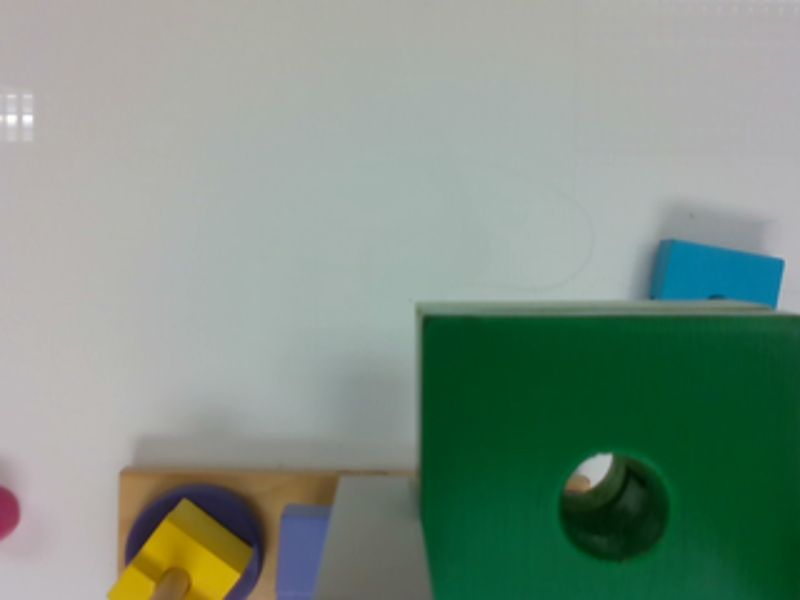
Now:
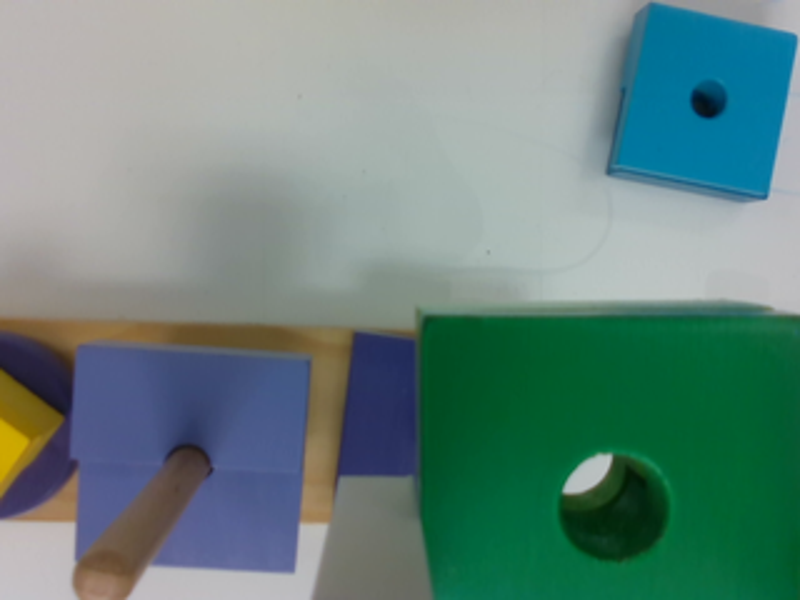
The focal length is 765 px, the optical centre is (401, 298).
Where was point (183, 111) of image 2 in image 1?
[327, 314]
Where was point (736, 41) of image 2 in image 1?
[739, 265]
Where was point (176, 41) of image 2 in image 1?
[322, 264]
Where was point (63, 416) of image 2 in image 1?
[252, 548]
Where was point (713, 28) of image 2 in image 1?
[722, 256]
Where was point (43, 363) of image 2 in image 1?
[238, 510]
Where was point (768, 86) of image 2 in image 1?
[764, 297]
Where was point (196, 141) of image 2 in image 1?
[336, 335]
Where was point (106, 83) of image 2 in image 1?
[272, 295]
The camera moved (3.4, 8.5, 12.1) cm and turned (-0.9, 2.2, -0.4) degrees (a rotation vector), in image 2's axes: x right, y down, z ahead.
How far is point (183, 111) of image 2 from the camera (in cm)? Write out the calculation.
Match in image 1: (327, 314)
Lens distortion: small
Corrected for the turn = (327, 314) rotated by (0.9, -2.2, 0.4) degrees = (297, 301)
Parallax in y = 301 − 111 = 190 px
Pixels from centre = 301 − 298 = 3 px
Depth = (focal length × move down − pixels from centre × move ahead) ÷ parallax = (765 × 8.5 − 3 × 12.1) ÷ 190 = (6502.5 − 36.3) ÷ 190 = 6466.2 ÷ 190 = 34.0 cm
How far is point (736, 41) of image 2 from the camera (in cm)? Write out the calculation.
Match in image 1: (739, 265)
Lens distortion: small
Corrected for the turn = (739, 265) rotated by (0.9, -2.2, 0.4) degrees = (705, 256)
Parallax in y = 256 − 41 = 215 px
Pixels from centre = 256 − 298 = -42 px
Depth = (focal length × move down − pixels from centre × move ahead) ÷ parallax = (765 × 8.5 − (-42) × 12.1) ÷ 215 = (6502.5 − (-508.2)) ÷ 215 = 7010.7 ÷ 215 = 32.6 cm
